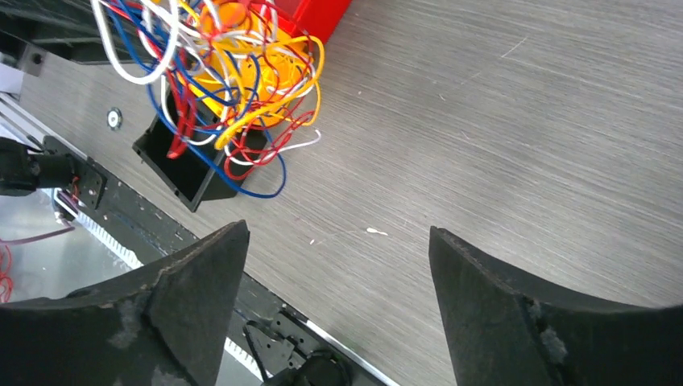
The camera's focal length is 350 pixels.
camera proximity point (510,236) vs point (333,128): point (510,236)
point (549,293) observed depth: 8 cm
farther of point (66,54) and point (307,213): point (307,213)
point (347,75) camera depth: 42 cm
lens-to-point (298,318) distance: 47 cm
point (347,75) to point (510,236) straight line: 26 cm
